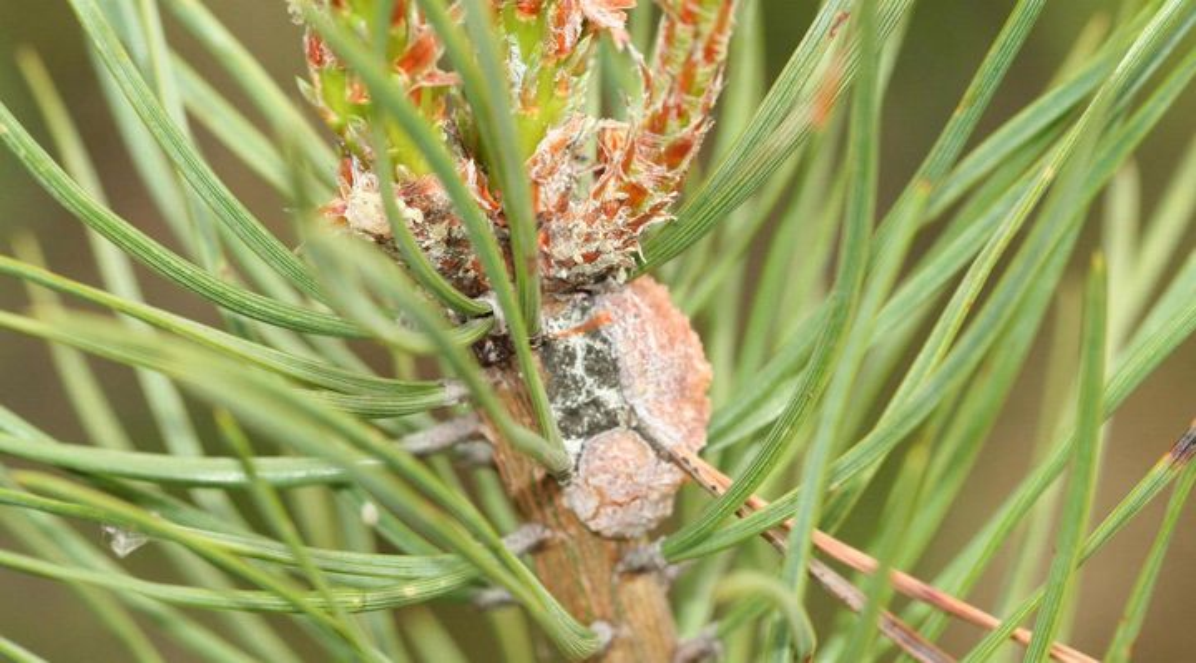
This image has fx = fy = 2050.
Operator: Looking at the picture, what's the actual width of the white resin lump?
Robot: 0.010 m.
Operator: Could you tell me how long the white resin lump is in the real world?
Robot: 0.016 m.
